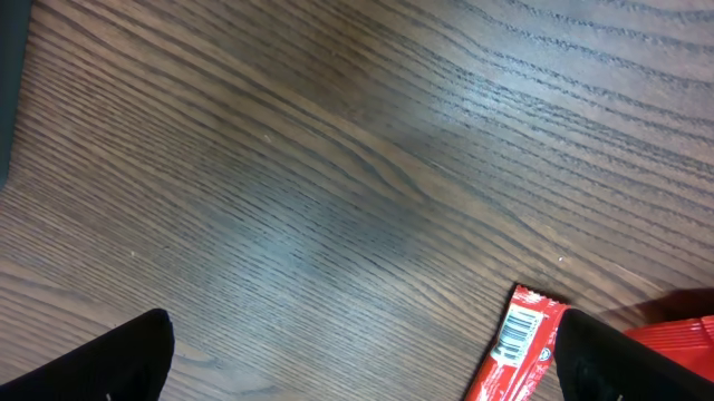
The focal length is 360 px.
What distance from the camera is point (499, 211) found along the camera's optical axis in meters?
0.167

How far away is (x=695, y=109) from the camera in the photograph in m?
0.145

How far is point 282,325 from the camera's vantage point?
0.200 m

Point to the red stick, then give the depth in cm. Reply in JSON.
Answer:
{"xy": [519, 345], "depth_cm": 19.0}

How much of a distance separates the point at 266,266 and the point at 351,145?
0.079 meters

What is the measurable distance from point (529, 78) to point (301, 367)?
19.0 centimetres

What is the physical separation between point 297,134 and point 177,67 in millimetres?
58

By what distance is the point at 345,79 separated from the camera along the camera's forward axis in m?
0.152

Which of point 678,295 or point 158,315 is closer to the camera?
point 158,315

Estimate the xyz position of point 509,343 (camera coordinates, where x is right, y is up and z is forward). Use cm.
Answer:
(8.0, -7.5, 19.0)

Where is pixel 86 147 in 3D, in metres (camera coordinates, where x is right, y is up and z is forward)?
(-0.130, 0.026, 0.172)

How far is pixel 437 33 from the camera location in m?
0.143

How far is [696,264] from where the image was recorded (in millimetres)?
168

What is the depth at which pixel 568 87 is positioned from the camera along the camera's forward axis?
14.6 cm

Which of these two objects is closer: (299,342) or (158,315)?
(158,315)

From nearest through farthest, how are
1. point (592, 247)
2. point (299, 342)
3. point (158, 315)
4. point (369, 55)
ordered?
point (158, 315) < point (369, 55) < point (592, 247) < point (299, 342)

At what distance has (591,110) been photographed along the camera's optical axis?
0.148 metres

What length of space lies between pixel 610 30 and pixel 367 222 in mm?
125
